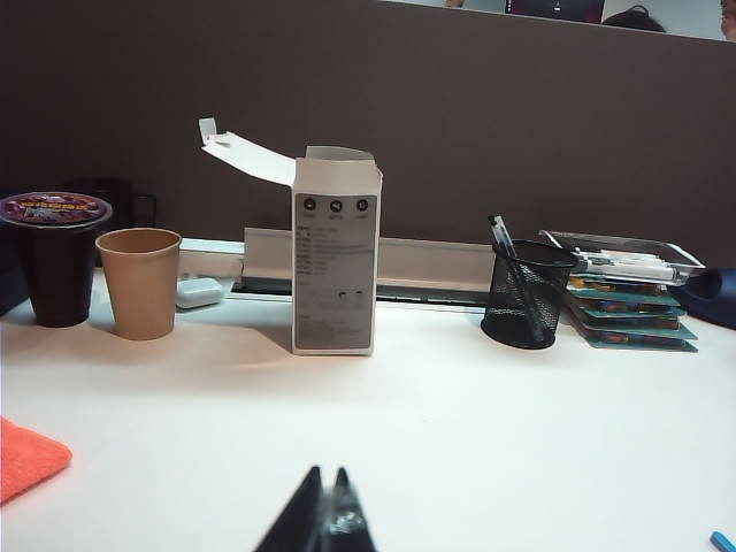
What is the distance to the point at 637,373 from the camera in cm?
53.8

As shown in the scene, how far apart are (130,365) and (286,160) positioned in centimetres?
24.7

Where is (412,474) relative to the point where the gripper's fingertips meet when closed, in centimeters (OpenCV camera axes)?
(3.4, 10.2, 27.6)

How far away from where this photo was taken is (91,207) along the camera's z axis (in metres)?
0.51

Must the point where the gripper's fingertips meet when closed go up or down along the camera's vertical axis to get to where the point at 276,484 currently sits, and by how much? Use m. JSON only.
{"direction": "down", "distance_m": 0.101}

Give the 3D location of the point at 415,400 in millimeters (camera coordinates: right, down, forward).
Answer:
(33, 108, 456)

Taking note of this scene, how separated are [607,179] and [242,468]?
62.1 centimetres

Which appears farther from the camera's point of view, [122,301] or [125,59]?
[125,59]

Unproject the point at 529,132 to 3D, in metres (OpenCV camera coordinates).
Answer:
(0.203, -0.194, 0.703)

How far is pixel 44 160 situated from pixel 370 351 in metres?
0.51

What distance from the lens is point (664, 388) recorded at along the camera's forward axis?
0.52m

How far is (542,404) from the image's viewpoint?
0.47m

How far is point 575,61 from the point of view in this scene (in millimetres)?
671

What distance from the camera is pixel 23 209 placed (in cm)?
47.6

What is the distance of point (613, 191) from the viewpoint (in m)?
0.74

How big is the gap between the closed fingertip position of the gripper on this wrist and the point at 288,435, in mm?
319

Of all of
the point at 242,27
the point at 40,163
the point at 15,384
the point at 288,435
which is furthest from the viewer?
the point at 40,163

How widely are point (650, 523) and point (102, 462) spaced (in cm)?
36.9

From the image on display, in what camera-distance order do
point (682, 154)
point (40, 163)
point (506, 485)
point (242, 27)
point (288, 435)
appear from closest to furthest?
point (506, 485) < point (288, 435) < point (242, 27) < point (40, 163) < point (682, 154)

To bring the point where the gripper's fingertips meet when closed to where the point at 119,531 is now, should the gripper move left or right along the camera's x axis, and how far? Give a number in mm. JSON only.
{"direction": "left", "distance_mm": 141}

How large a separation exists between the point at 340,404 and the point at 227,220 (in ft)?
1.27

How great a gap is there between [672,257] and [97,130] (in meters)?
0.75

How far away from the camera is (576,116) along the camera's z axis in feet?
2.29

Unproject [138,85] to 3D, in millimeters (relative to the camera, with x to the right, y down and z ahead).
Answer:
(-299, -240, 656)

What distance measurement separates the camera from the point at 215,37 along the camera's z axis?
2.099ft

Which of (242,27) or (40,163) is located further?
(40,163)

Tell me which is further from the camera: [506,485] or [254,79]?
[254,79]
